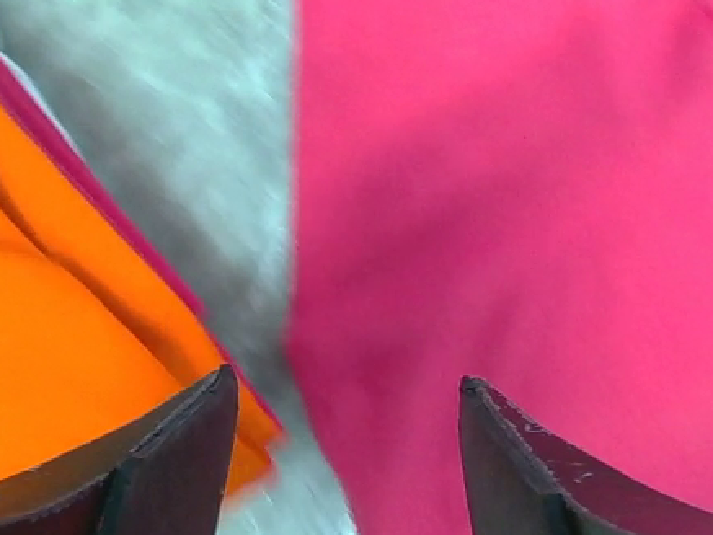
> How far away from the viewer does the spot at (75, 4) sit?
23.6 cm.
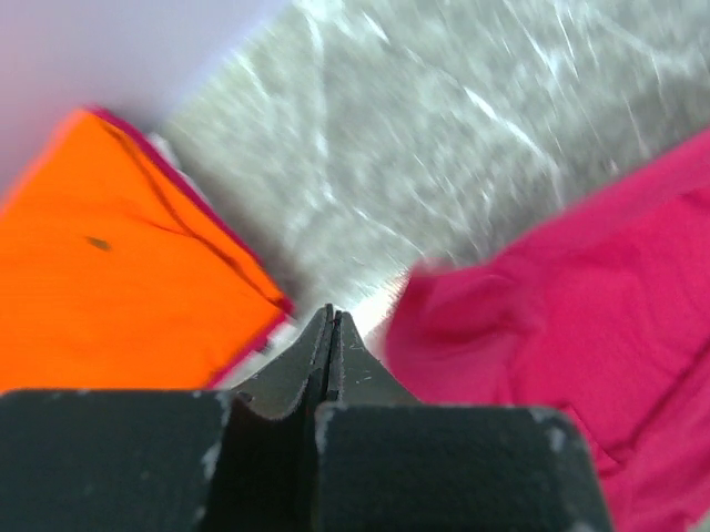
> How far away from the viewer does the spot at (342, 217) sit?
36.5 cm.
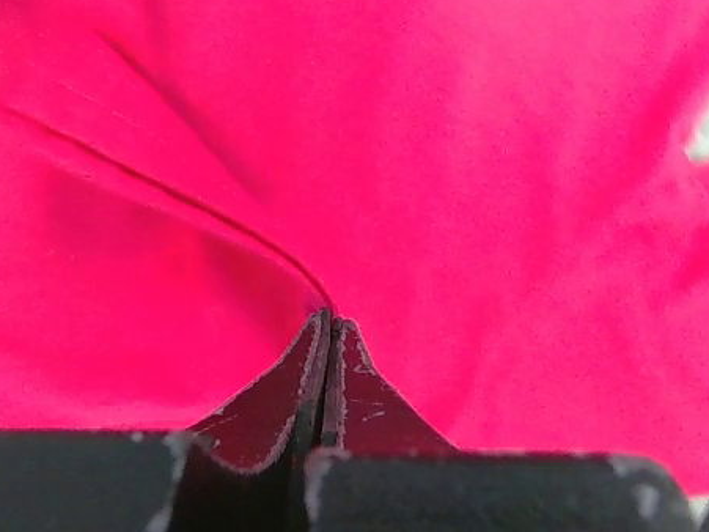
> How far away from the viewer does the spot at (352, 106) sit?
20.5 cm.
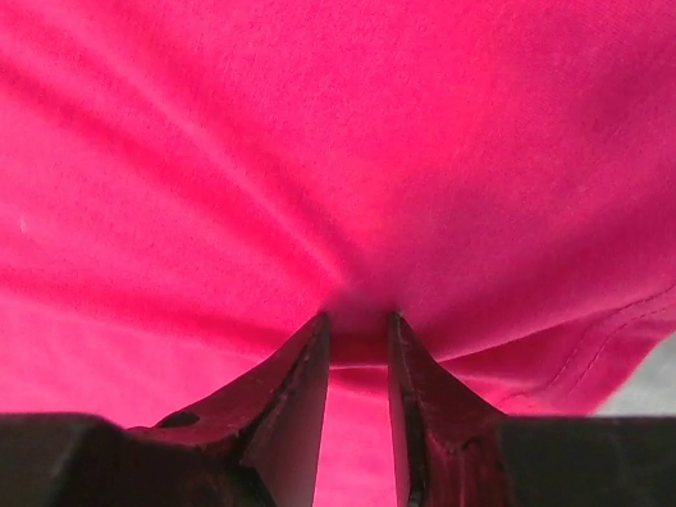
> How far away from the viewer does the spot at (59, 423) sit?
3.5 cm.
